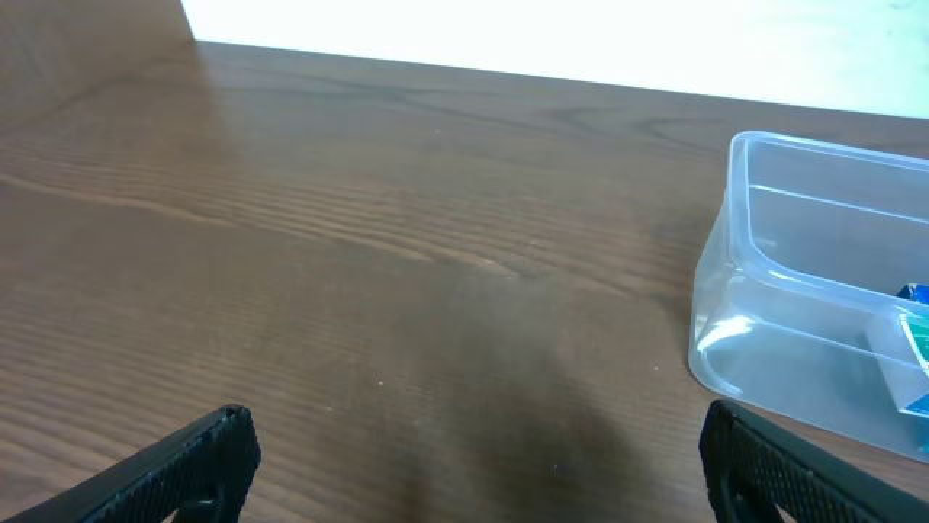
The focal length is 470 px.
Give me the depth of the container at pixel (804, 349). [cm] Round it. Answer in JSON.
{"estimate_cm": 22}

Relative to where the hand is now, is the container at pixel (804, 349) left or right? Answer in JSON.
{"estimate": "right"}

